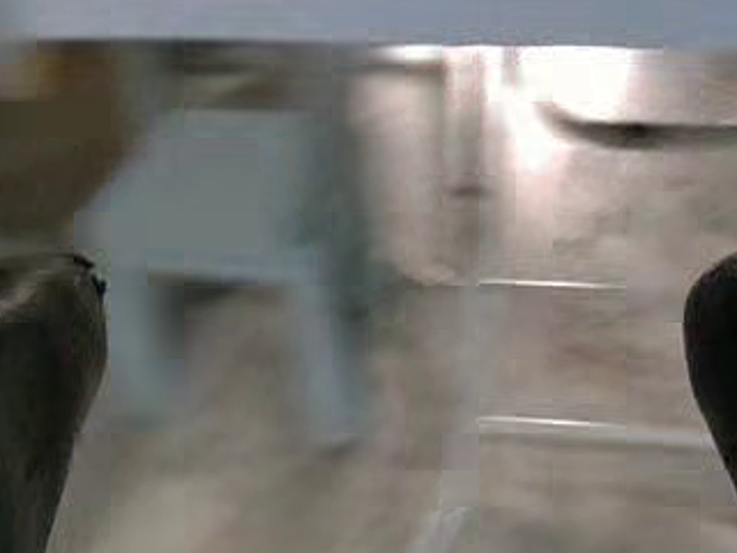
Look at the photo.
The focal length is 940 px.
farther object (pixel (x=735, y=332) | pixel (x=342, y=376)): pixel (x=342, y=376)
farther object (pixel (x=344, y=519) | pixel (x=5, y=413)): pixel (x=344, y=519)
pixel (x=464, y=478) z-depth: 103 cm
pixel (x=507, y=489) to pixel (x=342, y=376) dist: 22 cm
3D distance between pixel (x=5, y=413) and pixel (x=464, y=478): 99 cm
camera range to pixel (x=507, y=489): 102 cm
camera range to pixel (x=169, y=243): 96 cm
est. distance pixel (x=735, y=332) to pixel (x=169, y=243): 90 cm
